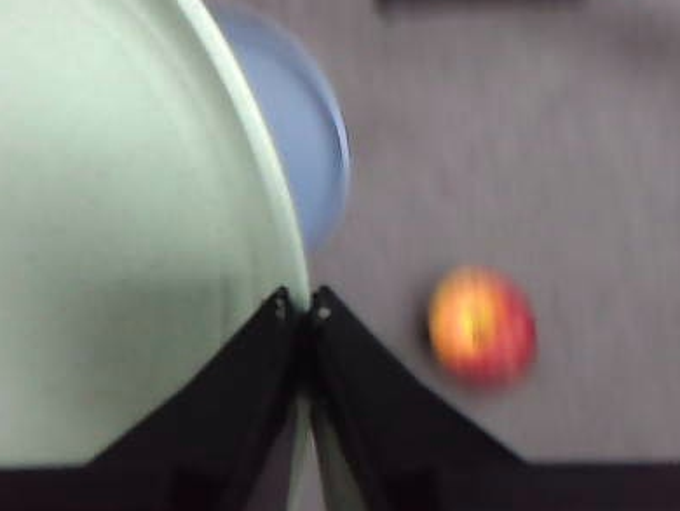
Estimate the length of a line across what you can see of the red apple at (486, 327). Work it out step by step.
Real size ≈ 7.2 cm
Opposite edges: (428, 327), (536, 327)
Size in pixels = 536 - 428 = 108 px
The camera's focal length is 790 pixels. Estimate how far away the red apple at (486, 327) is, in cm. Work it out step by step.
Distance from the camera = focal length × real size / size in pixels = 790 × 7.2 / 108 = 52.7 cm
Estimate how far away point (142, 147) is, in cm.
15.0
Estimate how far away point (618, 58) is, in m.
0.703
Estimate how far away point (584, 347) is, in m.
0.563
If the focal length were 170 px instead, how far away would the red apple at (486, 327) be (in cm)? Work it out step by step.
Distance from the camera = focal length × real size / size in pixels = 170 × 7.2 / 108 = 11.3 cm
